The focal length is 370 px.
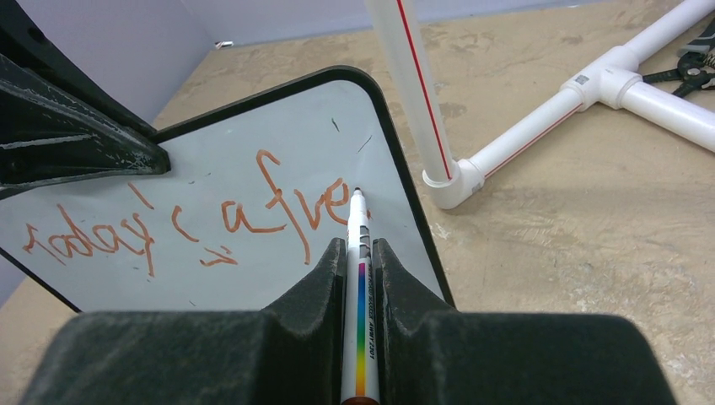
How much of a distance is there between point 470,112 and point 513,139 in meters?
0.087

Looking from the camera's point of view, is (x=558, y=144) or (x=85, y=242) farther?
(x=558, y=144)

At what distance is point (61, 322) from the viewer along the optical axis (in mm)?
473

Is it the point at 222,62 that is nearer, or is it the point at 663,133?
the point at 663,133

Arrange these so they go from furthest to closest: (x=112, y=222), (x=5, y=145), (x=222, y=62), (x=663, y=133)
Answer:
(x=222, y=62) → (x=663, y=133) → (x=112, y=222) → (x=5, y=145)

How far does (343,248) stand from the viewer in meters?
0.141

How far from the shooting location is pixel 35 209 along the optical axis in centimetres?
23.2

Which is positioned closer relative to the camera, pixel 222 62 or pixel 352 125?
pixel 352 125

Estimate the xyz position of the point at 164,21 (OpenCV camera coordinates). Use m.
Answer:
(-0.401, -0.373, 0.727)

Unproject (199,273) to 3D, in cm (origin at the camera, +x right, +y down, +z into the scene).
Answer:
(-11.6, 4.7, 25.6)

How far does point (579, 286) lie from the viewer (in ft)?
0.913

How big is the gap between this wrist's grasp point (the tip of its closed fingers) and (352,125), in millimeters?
74

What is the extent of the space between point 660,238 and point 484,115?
0.671 ft

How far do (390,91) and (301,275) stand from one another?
1.061 feet

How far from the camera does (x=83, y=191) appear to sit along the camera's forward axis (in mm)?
219

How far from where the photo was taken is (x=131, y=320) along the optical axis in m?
0.034

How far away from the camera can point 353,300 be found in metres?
0.111

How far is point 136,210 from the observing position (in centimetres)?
22.5

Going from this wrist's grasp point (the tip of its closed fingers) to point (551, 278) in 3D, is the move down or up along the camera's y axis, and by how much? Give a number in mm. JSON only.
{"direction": "down", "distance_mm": 30}

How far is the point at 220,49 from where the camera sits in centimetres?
78.3

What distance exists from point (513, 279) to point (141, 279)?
0.944 feet

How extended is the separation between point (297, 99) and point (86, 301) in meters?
0.255

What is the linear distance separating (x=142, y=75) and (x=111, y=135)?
643 mm

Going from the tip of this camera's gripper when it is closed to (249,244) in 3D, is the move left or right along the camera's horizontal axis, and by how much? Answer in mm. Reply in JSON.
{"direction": "left", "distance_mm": 71}

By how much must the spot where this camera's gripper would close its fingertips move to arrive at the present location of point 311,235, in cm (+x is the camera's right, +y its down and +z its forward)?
(-3.1, -0.9, 7.8)

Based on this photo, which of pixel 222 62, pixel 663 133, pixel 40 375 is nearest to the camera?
pixel 40 375

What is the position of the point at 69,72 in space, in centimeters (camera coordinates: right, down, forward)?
(-14.7, -6.8, 18.1)
